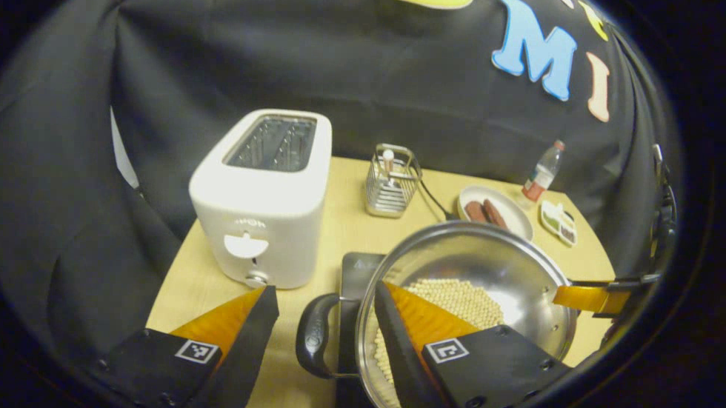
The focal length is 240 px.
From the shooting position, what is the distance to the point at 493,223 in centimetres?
47.0

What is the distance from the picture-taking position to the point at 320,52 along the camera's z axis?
1.245 feet

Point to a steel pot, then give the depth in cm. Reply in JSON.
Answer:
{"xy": [501, 264], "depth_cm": 28.4}

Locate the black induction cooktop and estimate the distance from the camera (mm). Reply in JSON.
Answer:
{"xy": [361, 270], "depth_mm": 282}

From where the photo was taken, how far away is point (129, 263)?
243 mm

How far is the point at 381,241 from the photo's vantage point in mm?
395

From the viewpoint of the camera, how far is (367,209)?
1.431 feet

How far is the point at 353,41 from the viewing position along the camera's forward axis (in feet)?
1.222

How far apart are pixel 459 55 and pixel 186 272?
69.8 cm

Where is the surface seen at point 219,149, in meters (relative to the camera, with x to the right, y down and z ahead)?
(-0.144, -0.062, 0.202)

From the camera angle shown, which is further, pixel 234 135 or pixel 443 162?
pixel 443 162

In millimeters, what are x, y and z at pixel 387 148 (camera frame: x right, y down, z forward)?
(50, -120, 443)

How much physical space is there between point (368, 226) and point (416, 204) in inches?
5.52

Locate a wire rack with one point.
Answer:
(391, 181)

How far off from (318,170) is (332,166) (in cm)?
32.6

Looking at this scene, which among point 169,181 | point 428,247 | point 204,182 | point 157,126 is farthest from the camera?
point 169,181

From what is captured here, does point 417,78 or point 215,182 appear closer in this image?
point 215,182

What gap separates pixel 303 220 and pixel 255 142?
13.8cm

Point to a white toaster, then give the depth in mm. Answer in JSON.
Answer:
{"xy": [264, 198], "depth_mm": 171}

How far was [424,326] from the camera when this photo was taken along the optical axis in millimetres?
98

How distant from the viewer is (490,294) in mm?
280
